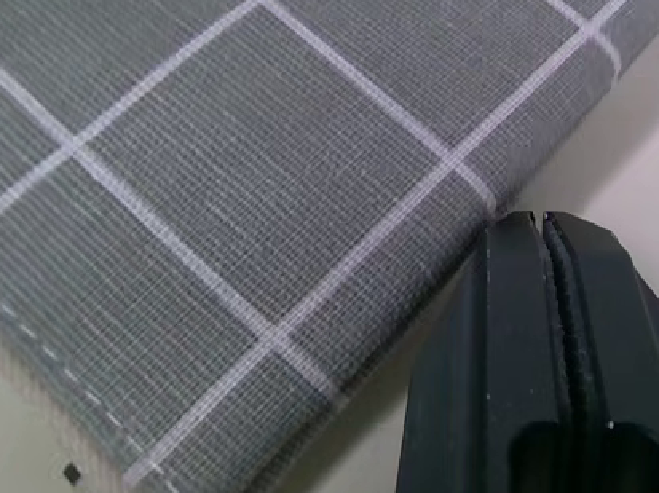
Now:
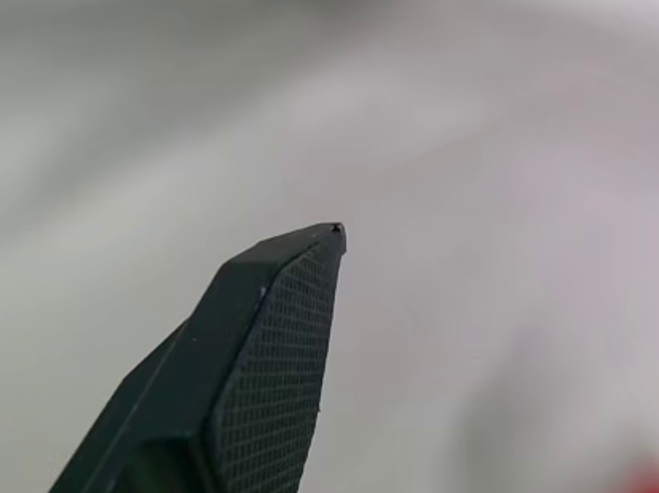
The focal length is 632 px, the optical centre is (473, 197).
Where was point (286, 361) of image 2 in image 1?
on the gripper
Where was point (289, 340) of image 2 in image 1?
on the gripper
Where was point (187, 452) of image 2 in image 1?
on the gripper
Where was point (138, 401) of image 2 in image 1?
on the gripper
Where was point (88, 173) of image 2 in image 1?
out of view
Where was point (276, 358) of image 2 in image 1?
on the gripper
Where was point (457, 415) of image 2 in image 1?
out of view
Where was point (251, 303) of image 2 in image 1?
on the gripper
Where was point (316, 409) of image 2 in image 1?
on the gripper
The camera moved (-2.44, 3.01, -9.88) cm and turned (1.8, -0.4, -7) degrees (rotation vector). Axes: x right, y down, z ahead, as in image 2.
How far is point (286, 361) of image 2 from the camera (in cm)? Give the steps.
In image 1: it moves with the camera, so can't triangulate
Depth by eye ≈ 7.5 cm
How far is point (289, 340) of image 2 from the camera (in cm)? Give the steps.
In image 1: it moves with the camera, so can't triangulate
Depth by eye ≈ 7.7 cm
